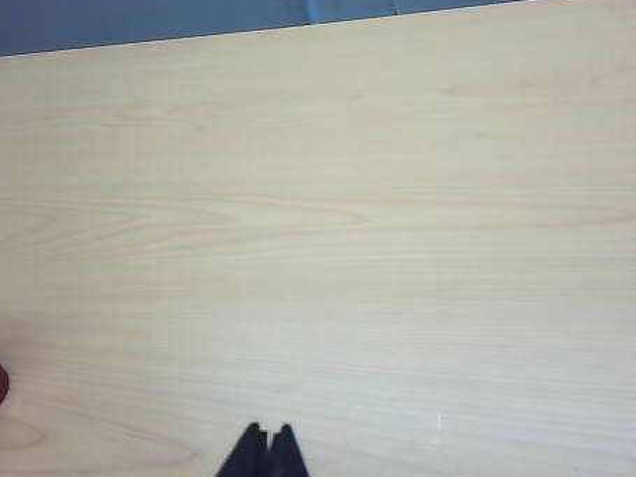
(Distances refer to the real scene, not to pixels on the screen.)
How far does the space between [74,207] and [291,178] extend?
0.206 meters

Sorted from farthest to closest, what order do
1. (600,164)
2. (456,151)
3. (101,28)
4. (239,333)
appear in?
(101,28)
(456,151)
(600,164)
(239,333)

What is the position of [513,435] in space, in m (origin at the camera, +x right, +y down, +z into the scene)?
(0.104, 0.104, 0.343)

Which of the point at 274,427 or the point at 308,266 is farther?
the point at 308,266

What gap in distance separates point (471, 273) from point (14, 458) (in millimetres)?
311

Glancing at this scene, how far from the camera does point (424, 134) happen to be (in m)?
0.572

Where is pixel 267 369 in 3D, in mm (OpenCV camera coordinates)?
(-32, 83, 409)

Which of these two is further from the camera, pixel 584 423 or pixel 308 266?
pixel 308 266

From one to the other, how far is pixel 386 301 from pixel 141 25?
201.8 cm

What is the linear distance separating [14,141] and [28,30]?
1.717 metres

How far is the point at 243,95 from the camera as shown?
69.9 centimetres

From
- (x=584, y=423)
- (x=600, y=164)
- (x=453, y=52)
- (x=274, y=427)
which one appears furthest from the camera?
(x=453, y=52)

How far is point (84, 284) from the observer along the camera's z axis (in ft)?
1.673

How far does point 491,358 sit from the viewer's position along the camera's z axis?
0.381 metres

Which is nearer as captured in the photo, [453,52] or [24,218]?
[24,218]

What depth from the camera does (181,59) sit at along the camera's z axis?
2.653ft

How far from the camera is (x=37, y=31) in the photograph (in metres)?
2.192

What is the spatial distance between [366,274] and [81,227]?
0.896 feet

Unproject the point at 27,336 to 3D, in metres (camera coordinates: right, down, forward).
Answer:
(-0.213, 0.071, 0.478)

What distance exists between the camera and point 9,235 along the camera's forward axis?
1.913 feet

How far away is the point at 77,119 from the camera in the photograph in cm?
73.5

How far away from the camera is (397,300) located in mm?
430

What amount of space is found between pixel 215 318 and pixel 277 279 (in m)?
0.052
